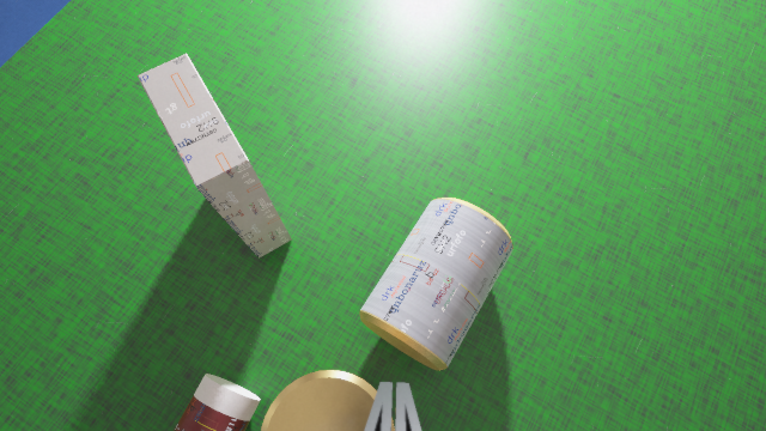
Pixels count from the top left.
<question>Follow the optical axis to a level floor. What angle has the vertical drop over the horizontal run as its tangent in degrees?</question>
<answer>70</answer>
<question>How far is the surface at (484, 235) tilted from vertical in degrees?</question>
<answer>72</answer>
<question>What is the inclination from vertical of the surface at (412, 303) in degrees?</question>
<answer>79</answer>
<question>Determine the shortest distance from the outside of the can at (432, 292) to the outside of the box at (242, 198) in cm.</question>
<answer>8.6</answer>
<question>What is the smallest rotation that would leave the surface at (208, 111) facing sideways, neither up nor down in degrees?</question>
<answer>90</answer>
